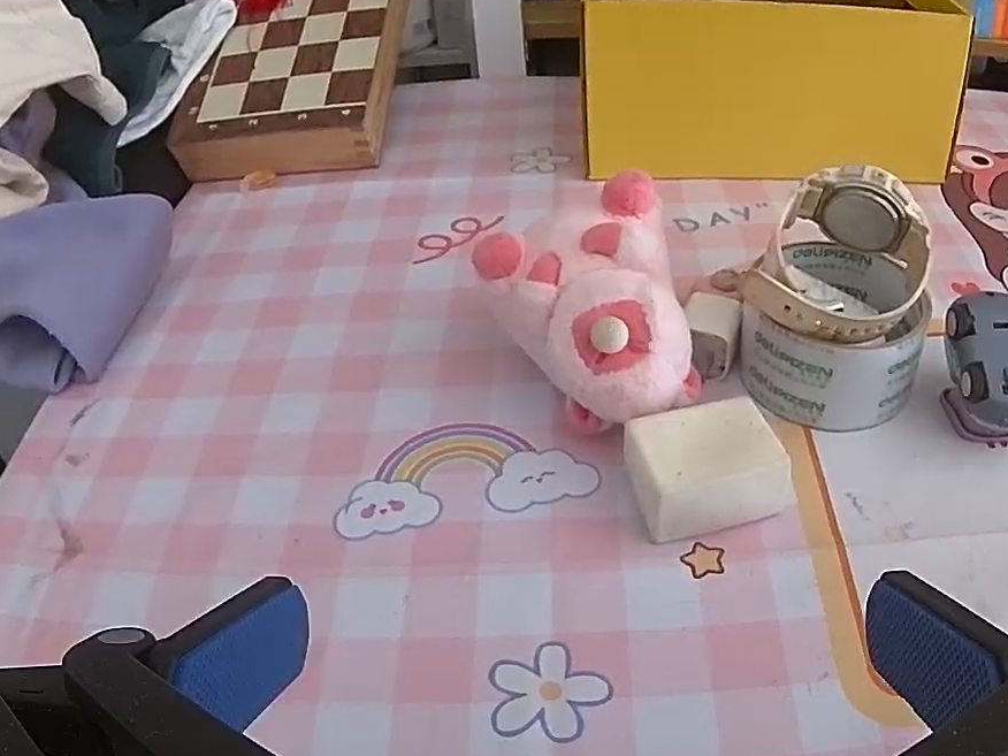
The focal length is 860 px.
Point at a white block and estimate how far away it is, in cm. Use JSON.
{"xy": [707, 467], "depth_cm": 30.6}
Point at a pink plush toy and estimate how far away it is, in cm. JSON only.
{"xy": [606, 312], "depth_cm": 32.6}
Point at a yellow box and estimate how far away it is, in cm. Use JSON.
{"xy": [770, 76], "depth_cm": 48.0}
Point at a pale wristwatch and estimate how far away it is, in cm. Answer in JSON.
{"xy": [854, 231], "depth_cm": 36.8}
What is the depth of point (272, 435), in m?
0.363
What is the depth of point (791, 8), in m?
0.450
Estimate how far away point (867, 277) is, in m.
0.378
